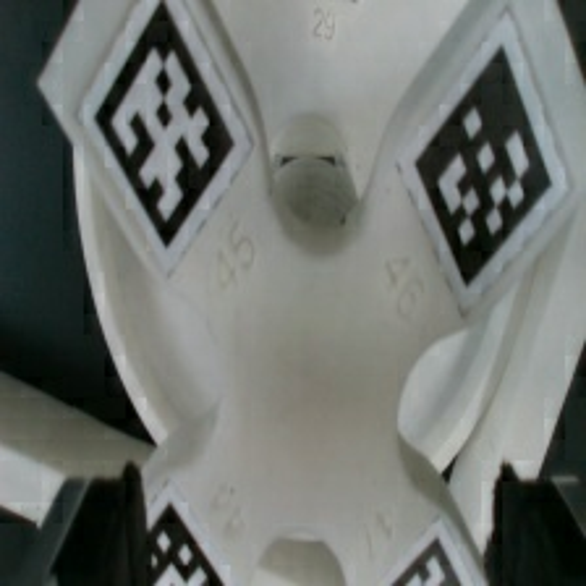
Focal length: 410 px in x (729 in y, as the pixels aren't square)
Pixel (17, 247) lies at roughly 20.5 cm from the camera.
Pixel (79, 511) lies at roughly 7.1 cm from the camera.
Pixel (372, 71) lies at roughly 18.2 cm from the camera.
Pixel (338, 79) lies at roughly 18.3 cm from the camera.
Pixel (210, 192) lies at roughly 8.4 cm from the camera.
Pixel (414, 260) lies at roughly 8.5 cm from the camera.
